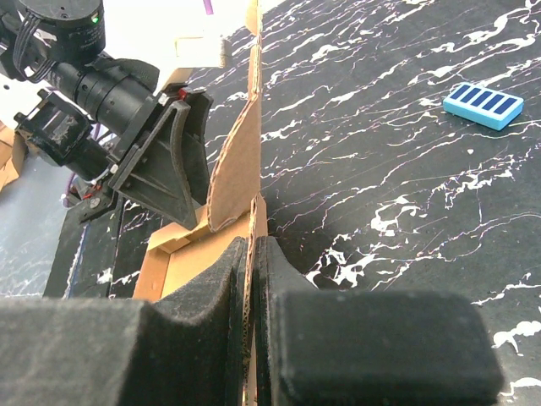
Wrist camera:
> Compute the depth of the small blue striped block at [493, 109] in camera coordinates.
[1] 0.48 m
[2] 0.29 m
[2]
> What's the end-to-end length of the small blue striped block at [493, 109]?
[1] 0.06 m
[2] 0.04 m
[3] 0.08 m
[1]
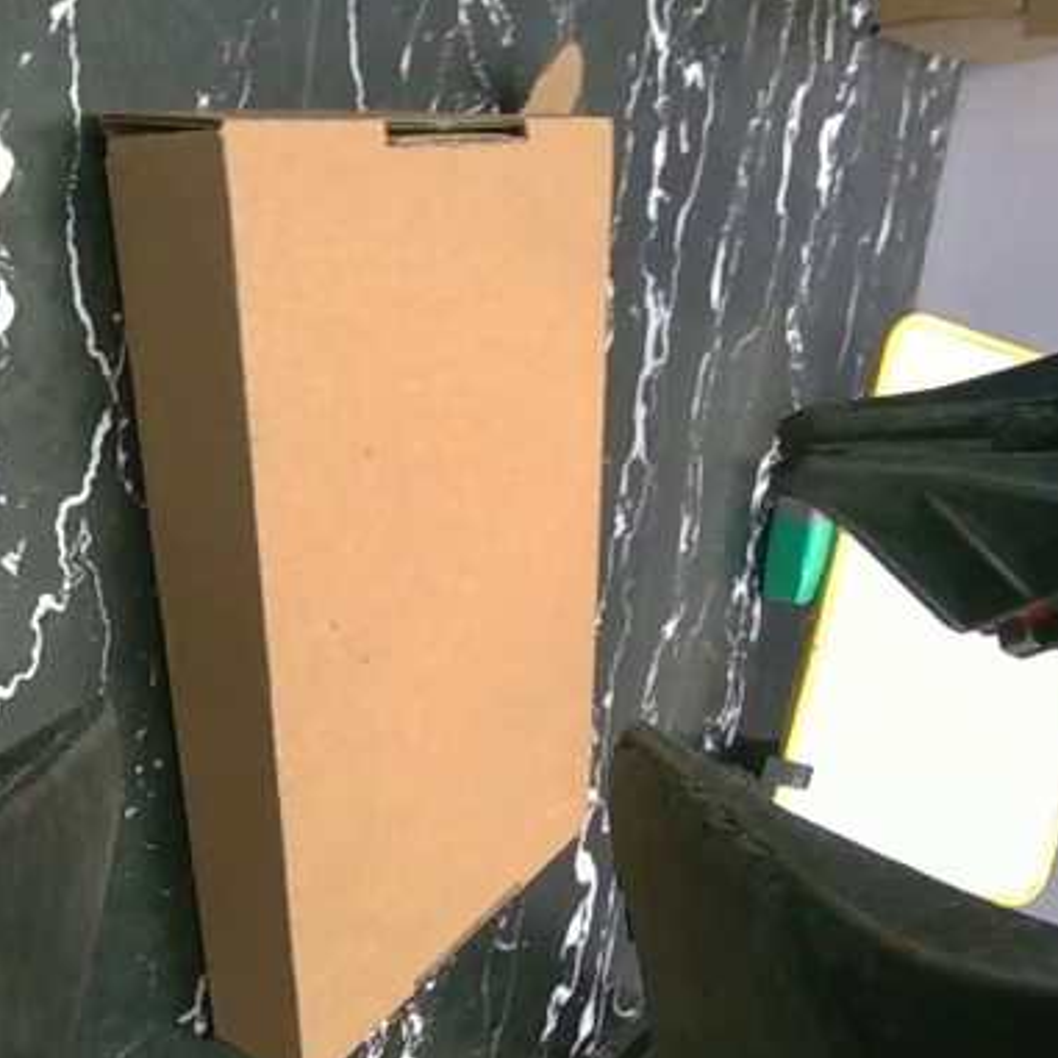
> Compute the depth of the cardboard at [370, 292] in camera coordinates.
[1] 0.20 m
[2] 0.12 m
[1]
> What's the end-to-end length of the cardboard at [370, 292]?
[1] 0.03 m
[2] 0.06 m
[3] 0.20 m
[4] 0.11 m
[3]
